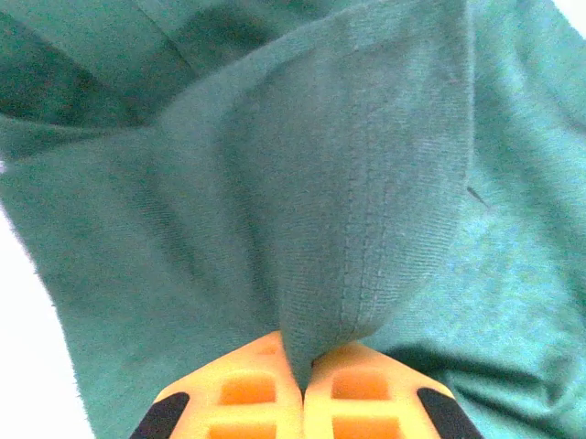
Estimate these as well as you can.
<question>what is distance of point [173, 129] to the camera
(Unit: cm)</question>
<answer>12.6cm</answer>
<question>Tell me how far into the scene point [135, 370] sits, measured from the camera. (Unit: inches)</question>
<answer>5.2in</answer>
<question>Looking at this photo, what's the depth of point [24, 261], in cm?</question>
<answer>12.8cm</answer>
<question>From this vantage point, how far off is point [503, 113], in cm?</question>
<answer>12.8cm</answer>
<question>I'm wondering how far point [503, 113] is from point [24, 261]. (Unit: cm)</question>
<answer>18.2cm</answer>
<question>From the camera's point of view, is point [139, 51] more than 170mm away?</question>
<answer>no</answer>
